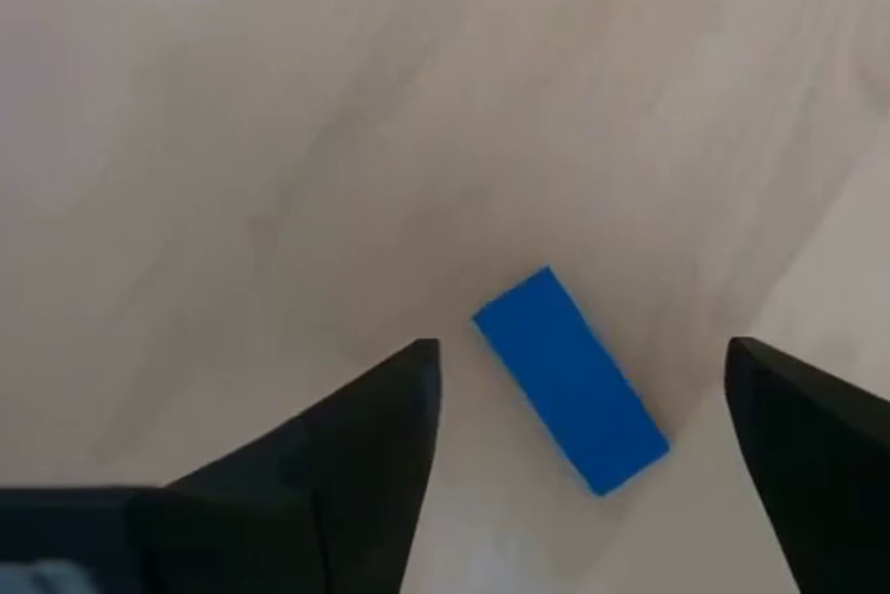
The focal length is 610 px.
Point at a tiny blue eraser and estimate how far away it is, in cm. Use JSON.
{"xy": [569, 383], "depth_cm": 12.7}
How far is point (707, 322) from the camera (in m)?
0.135
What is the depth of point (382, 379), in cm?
8.6
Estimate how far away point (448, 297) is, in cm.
13.5
